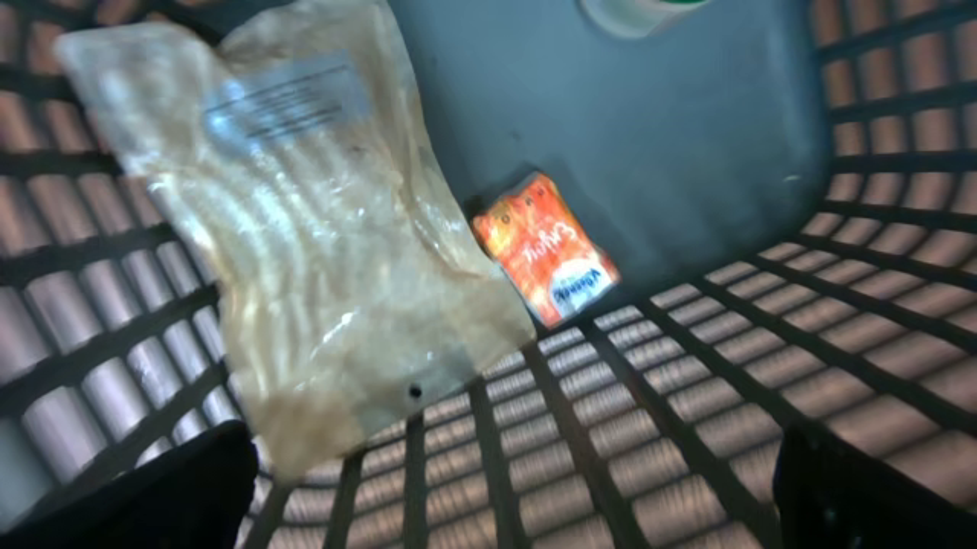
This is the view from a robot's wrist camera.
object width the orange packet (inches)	1.9
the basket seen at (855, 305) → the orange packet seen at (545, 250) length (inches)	5.8
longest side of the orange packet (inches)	3.1
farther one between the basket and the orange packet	orange packet
